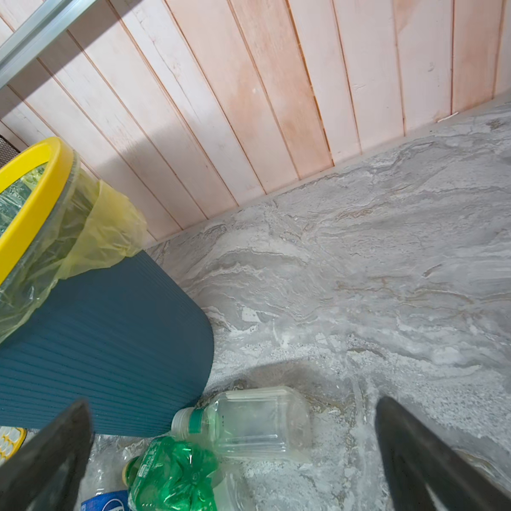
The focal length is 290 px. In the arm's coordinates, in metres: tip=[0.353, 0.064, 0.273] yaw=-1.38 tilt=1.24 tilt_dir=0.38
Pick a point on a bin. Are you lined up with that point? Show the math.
Bin: at (114, 339)
Going straight down, the gripper lands at: (367, 479)
Offset right in the image ≈ -0.167 m
Offset up in the image ≈ 0.096 m
Image right, in the arm's axes = (cos(yaw), sin(yaw)) = (cos(-1.38), sin(-1.38)) = (0.190, -0.982)
Image up, in the arm's axes = (-sin(yaw), cos(yaw)) = (0.982, 0.190)
Move = offset right × image right + offset up × image up = -0.167 × (0.190, -0.982) + 0.096 × (0.982, 0.190) = (0.063, 0.182) m
Goal = tip + move = (0.353, 0.064) + (0.063, 0.182) = (0.416, 0.246) m
Length of the move = √(0.063² + 0.182²) = 0.193 m
Lined up (within 0.02 m)? 0.193 ≥ 0.02, so no
